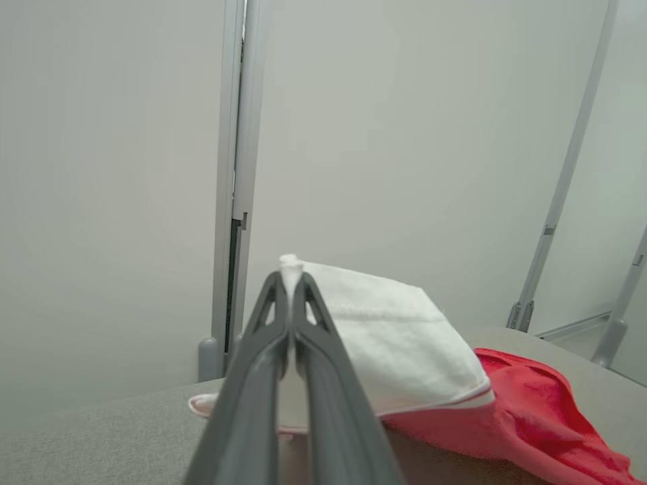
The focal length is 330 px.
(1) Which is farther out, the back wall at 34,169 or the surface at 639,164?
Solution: I'd go with the surface at 639,164.
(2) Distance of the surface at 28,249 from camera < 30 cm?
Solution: no
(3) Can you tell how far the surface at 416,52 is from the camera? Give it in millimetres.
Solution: The surface at 416,52 sits about 725 mm away.
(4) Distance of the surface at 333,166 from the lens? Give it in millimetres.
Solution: It's roughly 703 mm from the lens.
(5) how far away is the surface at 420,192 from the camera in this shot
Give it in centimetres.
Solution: Roughly 84.6 cm from the viewpoint.
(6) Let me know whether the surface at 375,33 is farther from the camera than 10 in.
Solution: yes
